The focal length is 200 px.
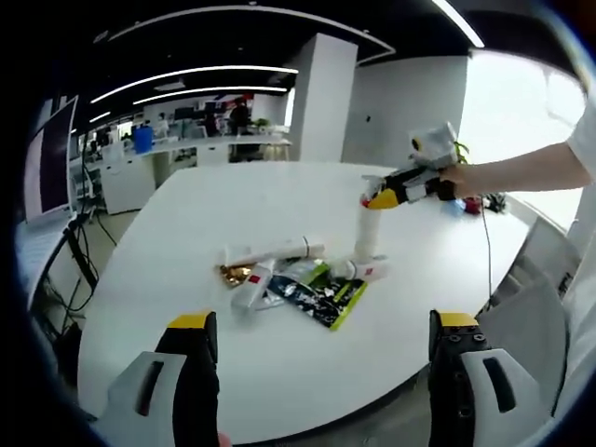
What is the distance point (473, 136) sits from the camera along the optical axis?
4.933 feet

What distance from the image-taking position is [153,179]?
1.858 metres

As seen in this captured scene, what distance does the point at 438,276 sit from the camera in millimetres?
360

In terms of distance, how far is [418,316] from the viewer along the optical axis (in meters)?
0.268

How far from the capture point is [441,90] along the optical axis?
5.376 feet

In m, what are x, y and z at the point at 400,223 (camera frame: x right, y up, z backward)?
(0.255, 0.019, -0.568)

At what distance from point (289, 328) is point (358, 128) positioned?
11.545 feet

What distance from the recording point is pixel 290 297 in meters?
0.280

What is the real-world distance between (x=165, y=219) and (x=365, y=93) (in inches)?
139.34

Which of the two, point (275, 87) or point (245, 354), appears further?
point (275, 87)

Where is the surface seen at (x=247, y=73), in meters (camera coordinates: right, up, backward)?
(-1.891, 4.185, -3.784)

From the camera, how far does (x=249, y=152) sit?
3.089 m

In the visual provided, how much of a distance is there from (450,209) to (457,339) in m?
0.885

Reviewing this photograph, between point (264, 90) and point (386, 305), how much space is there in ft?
20.419

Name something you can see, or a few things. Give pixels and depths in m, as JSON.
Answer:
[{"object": "long white tube", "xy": [275, 252], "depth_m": 0.343}, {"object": "white bottle", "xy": [366, 235], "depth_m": 0.336}, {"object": "round white table", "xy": [186, 223], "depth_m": 0.421}, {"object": "small red-marked tube", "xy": [366, 271], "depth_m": 0.329}, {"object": "gold packet", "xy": [233, 274], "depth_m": 0.304}]

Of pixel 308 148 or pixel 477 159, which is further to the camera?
pixel 308 148

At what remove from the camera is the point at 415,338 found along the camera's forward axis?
23.1 cm
